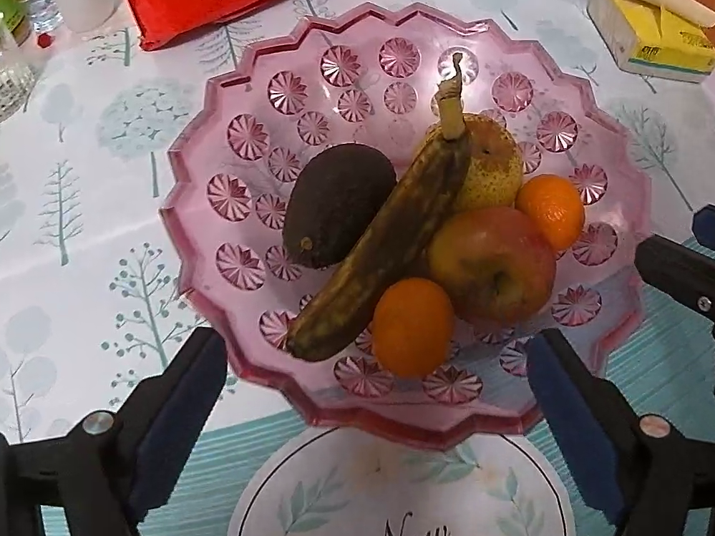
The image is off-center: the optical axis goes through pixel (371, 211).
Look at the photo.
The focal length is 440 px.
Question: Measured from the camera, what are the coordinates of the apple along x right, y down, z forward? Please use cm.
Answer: (5.7, 2.3, 20.2)

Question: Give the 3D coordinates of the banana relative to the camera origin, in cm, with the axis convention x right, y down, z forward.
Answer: (0.9, 1.1, 21.8)

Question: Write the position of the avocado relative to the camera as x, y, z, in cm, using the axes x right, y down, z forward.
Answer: (-1.9, -0.8, 23.0)

